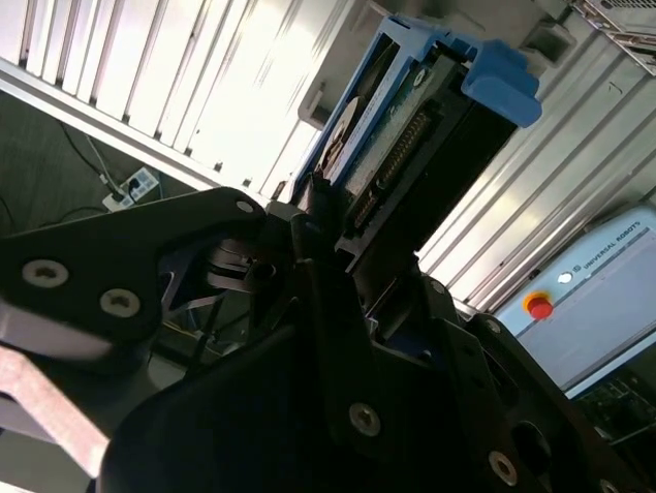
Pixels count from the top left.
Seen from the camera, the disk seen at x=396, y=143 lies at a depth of 117 mm.
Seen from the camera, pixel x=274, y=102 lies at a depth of 471 mm.
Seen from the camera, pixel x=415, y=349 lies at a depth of 111 mm.
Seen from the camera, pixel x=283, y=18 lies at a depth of 425 mm.
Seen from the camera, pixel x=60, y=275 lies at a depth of 68 mm.
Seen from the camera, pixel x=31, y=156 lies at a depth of 1425 mm.
